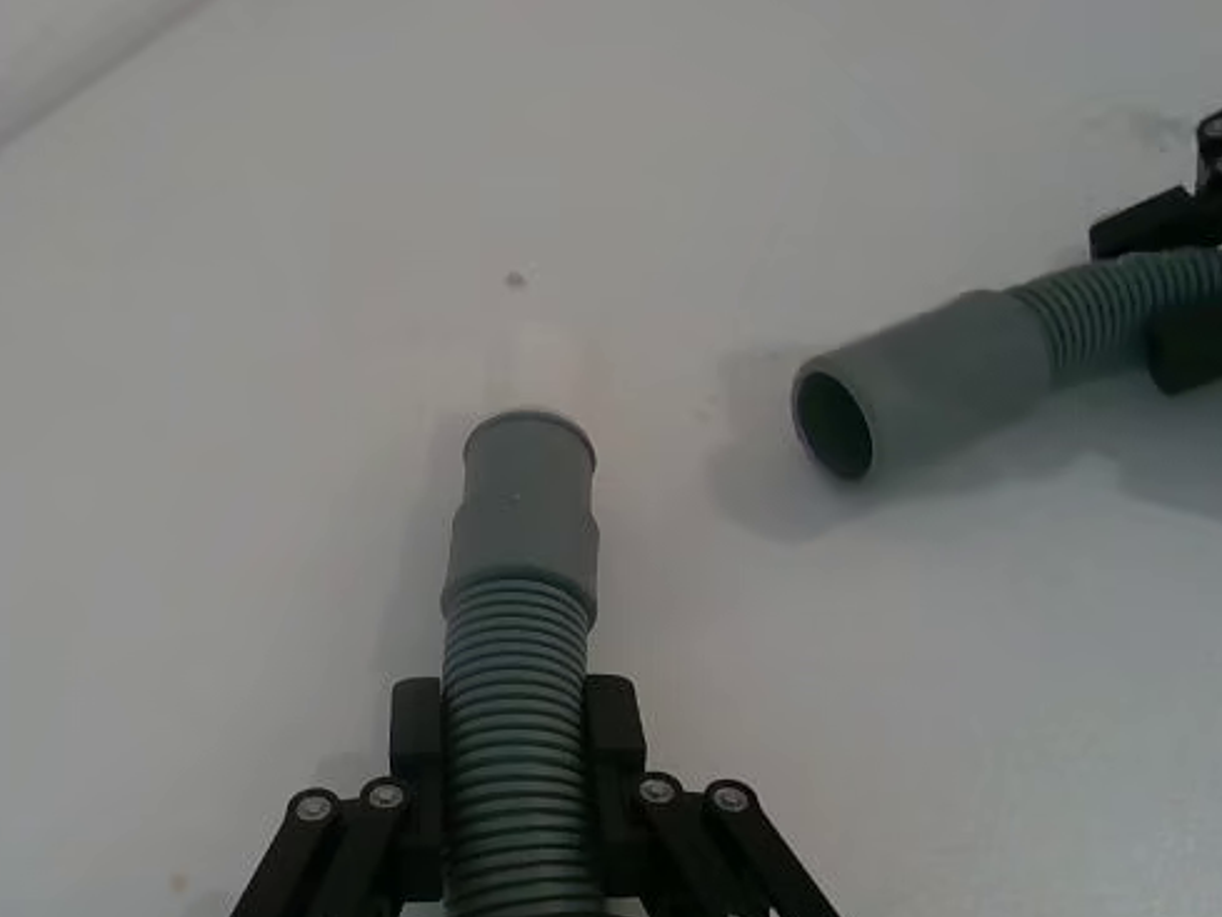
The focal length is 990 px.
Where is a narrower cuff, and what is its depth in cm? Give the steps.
Location: (531, 505)
Edges: (456, 514), (591, 514)
Size in the image = 591 - 456 = 135 px
True size ≈ 2.2 cm
Depth = focal length · true size / size in the image = 990 · 2.2 / 135 = 16.1 cm
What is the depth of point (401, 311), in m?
0.20
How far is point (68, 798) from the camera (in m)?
0.14
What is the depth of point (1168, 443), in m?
0.20
